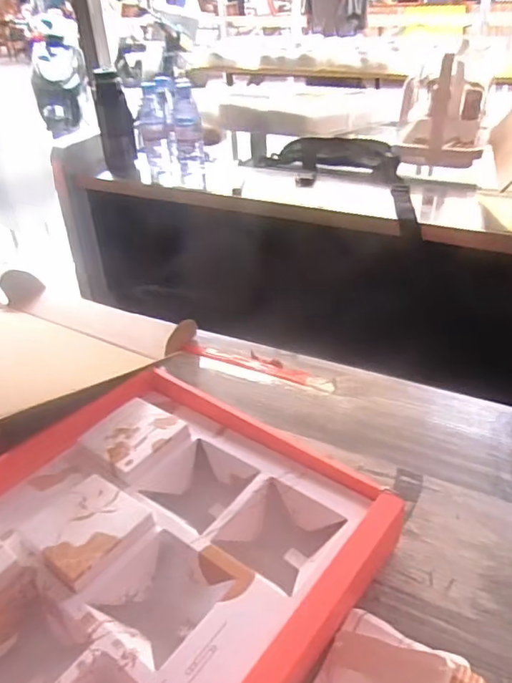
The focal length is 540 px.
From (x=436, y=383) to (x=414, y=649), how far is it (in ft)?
2.952

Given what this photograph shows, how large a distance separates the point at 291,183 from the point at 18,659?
97.0 cm

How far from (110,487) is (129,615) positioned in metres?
0.116

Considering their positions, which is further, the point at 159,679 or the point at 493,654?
the point at 493,654

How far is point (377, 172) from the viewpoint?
1.194m

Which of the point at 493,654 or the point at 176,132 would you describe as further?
the point at 176,132

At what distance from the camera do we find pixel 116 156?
1.331 meters

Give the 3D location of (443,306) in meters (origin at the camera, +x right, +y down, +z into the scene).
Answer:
(0.412, -0.078, 1.182)

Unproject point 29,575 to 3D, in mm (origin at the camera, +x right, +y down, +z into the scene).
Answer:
(-192, 198, 456)

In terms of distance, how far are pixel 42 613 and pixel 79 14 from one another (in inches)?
102.19

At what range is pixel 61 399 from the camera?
1.971 ft

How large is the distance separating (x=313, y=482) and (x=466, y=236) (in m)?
0.595

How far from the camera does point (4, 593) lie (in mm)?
444

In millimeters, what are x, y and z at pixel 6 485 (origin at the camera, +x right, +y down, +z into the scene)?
(-257, 148, 554)

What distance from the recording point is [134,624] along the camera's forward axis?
1.495 ft

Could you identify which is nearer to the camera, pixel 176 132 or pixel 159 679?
pixel 159 679

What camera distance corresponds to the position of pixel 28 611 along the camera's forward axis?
0.445m

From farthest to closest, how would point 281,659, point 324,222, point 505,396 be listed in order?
point 505,396
point 324,222
point 281,659

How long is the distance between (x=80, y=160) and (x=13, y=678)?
1.151 m

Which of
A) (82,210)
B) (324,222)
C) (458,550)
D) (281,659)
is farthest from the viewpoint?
(82,210)

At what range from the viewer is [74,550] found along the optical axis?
0.459 meters

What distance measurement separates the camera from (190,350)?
810 mm

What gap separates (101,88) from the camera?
1.254 metres
